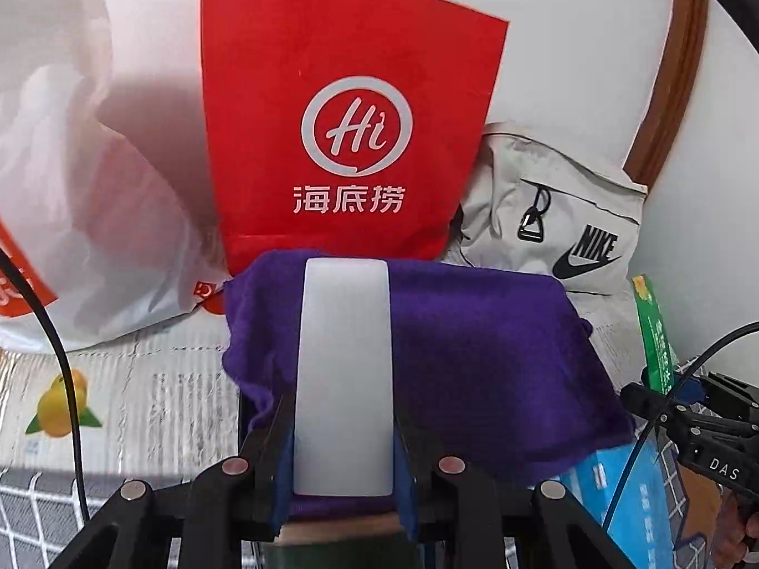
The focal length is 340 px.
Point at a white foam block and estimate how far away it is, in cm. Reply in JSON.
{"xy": [345, 351], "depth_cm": 10.9}
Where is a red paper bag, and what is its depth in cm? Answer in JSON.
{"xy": [348, 97], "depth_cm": 20.9}
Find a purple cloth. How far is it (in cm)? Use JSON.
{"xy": [499, 369], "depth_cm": 29.1}
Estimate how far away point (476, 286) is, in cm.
33.5
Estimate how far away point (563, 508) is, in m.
0.056
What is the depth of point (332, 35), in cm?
17.0
